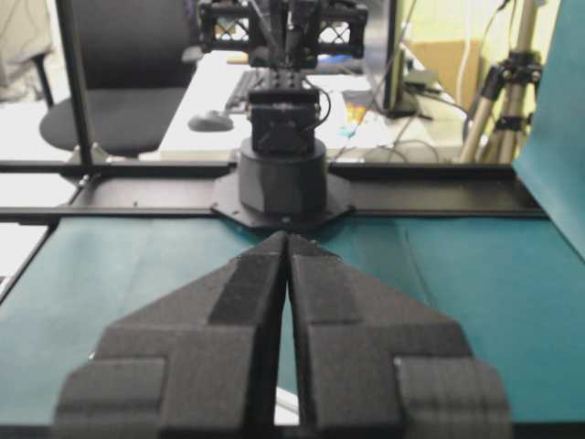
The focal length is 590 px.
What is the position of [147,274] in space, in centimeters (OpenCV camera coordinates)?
(-16.6, 5.5, 69.9)

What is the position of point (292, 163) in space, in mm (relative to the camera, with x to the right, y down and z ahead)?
(4, -83, 759)

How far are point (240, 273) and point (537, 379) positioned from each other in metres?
0.504

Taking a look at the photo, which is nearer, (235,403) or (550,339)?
(235,403)

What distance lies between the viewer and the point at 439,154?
1112 millimetres

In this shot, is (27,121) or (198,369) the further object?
(27,121)

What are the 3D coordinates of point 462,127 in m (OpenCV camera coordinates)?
(0.350, -0.204, 1.203)

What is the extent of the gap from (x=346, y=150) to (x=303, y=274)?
995 millimetres

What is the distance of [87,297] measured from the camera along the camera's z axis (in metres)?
0.662

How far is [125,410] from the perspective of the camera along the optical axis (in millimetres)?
78

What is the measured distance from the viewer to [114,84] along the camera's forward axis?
215.2 centimetres

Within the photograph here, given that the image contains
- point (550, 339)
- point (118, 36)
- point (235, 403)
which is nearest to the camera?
point (235, 403)

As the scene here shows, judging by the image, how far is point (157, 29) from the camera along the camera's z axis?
2.069 m

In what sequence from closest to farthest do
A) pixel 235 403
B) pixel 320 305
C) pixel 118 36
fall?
pixel 235 403
pixel 320 305
pixel 118 36

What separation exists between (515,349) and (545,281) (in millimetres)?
137

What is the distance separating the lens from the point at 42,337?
0.603 meters

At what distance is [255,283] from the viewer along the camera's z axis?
0.113m

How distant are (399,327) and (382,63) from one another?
1.222m

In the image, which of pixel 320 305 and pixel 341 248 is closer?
pixel 320 305

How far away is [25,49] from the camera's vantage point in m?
2.114

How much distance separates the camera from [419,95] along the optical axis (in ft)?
4.539

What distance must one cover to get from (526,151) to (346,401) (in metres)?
0.911

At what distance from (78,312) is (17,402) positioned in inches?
5.15
